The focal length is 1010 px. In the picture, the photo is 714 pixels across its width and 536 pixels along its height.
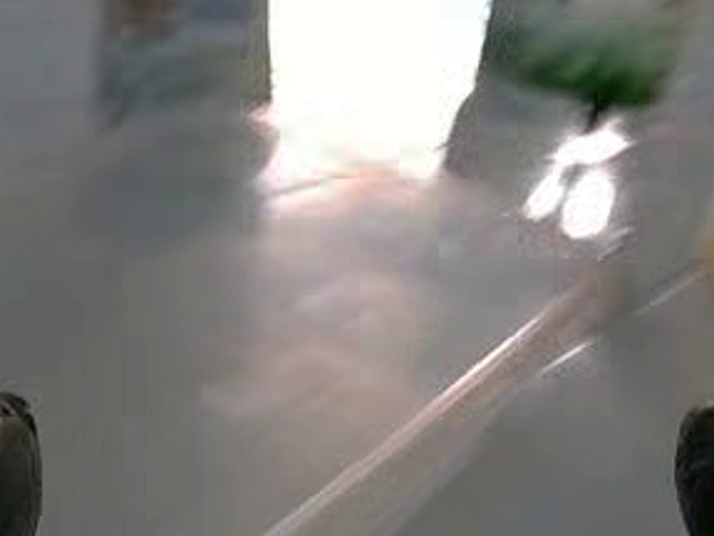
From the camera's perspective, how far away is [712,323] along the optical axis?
0.30 m

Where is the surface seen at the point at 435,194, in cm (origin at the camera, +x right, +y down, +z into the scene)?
(2.6, -2.4, 34.3)

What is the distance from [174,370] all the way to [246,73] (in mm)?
110

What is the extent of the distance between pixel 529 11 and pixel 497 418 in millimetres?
125

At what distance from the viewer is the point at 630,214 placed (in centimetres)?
35.4

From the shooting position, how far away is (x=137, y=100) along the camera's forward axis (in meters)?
0.31

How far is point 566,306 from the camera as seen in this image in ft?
0.94

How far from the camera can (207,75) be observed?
0.30m

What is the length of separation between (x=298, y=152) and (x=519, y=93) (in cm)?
8.6

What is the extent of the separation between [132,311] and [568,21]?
5.67 inches

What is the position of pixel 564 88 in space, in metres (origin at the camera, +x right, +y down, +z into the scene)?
(0.058, -0.050, 0.294)

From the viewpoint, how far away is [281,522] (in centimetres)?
18.6

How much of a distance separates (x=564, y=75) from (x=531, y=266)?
0.06 m

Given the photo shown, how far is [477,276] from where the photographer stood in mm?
295

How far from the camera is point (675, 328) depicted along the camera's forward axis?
11.37 inches

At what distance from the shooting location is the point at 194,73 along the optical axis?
298mm

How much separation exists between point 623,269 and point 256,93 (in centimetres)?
12.4

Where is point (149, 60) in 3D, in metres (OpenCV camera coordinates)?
(-0.062, -0.061, 0.300)
